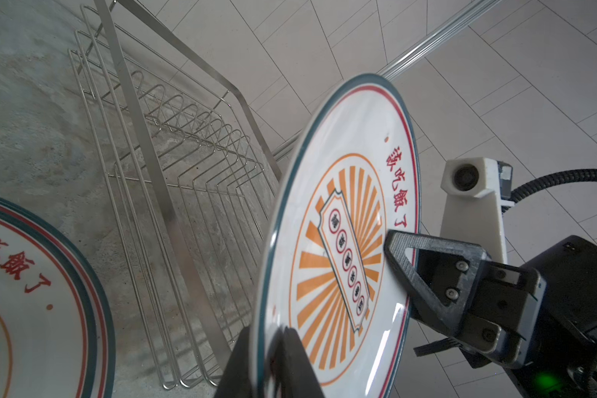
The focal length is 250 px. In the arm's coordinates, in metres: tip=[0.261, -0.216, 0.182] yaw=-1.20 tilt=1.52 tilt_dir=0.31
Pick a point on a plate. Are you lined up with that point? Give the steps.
Plate: at (330, 291)
Where the gripper would land if lowered vertically: (261, 341)
Gap right in the image ≈ 0.033 m
Gap up in the image ≈ 0.031 m
Image right, in the arm's axes = (cos(yaw), sin(yaw)) = (cos(-1.20), sin(-1.20)) = (0.362, -0.932)
Image up, in the arm's axes = (-sin(yaw), cos(yaw)) = (0.932, 0.362)
Move = gap right × image right + gap up × image up = 0.033 × (0.362, -0.932) + 0.031 × (0.932, 0.362) = (0.041, -0.020) m
New position = tip + move = (0.261, -0.216) + (0.041, -0.020) = (0.302, -0.236) m
Distance to move = √(0.041² + (-0.020)²) = 0.046 m
Lined up (within 0.02 m)? 0.046 ≥ 0.02, so no
